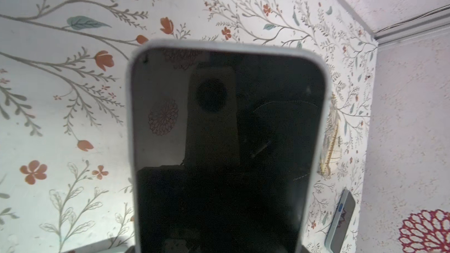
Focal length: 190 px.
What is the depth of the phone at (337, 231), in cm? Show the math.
Physical size ≈ 14.3 cm
Opposite edges: (330, 252), (350, 193)
Size in pixels = √((350 - 330)² + (252 - 193)²) = 62 px
Depth = focal length · physical size / size in pixels = 190 · 14.3 / 62 = 43.8 cm
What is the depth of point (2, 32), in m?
0.13
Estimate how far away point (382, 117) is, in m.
0.57
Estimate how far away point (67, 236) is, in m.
0.16
